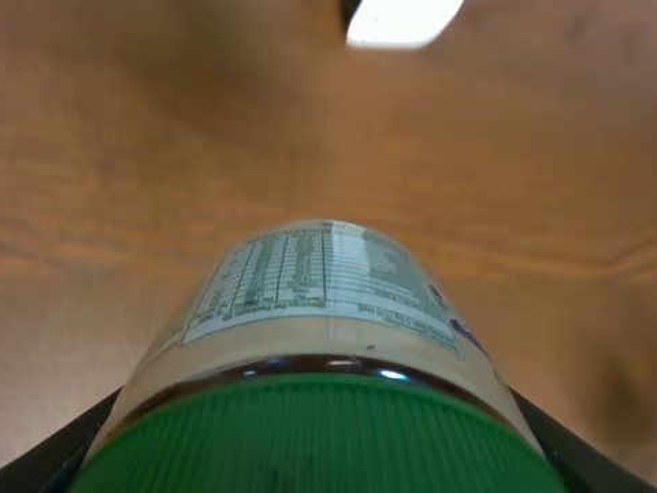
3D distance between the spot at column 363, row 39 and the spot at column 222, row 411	36.8 cm
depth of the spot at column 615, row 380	46.1 cm
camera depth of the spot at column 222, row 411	5.4 cm
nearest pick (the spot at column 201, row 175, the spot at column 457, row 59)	The spot at column 201, row 175
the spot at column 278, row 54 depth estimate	33.9 cm
